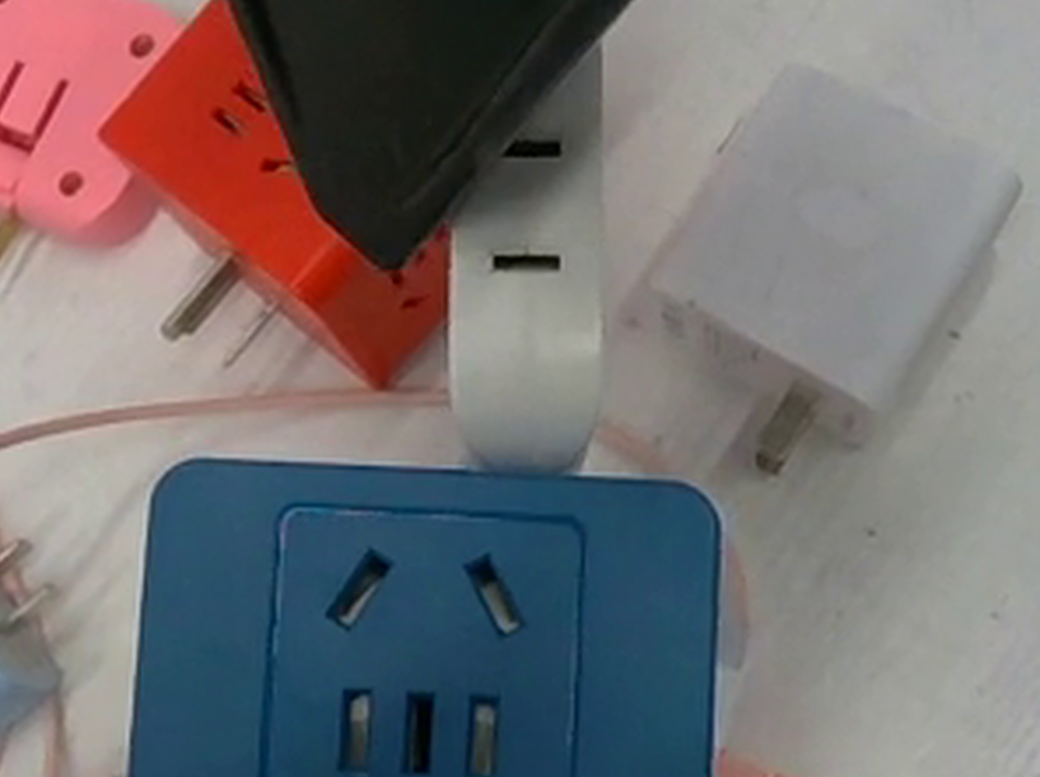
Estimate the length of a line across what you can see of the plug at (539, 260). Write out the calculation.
True span ~ 1.6 cm
Edges: (449, 260), (604, 260)
Span in pixels = 604 - 449 = 155 px
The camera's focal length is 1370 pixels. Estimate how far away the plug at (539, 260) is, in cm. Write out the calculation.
Distance = focal length * true span / span in pixels = 1370 * 1.6 / 155 = 14.1 cm
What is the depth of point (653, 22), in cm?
30.9
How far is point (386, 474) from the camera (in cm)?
13.6
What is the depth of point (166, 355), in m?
0.314
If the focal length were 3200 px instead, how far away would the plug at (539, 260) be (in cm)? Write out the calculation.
Distance = focal length * true span / span in pixels = 3200 * 1.6 / 155 = 33.0 cm
